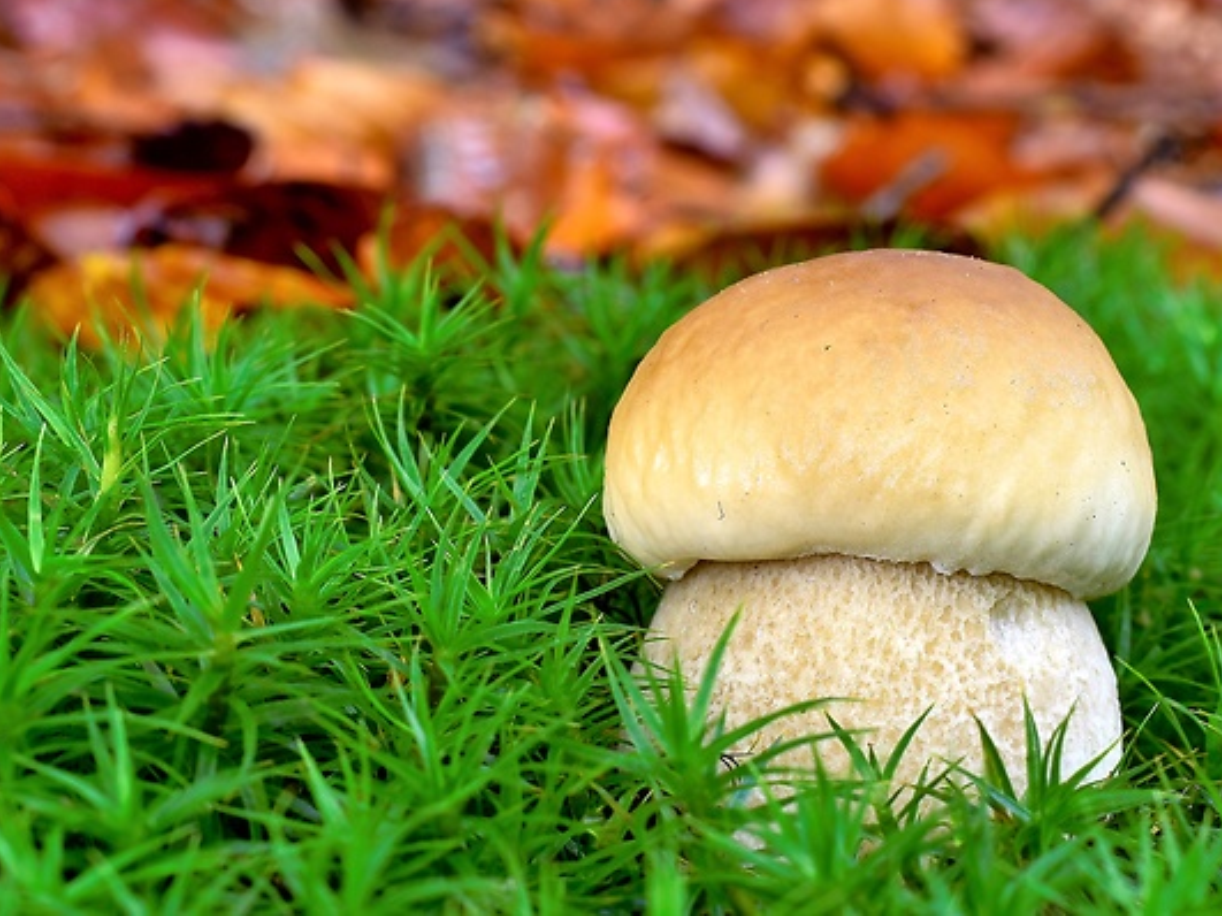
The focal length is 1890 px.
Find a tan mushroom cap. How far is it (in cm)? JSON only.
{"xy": [884, 429], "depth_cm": 21.5}
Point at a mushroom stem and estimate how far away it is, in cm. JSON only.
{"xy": [898, 657], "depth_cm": 22.6}
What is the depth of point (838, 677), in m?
0.226
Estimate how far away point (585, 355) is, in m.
0.296
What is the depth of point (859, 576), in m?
0.229
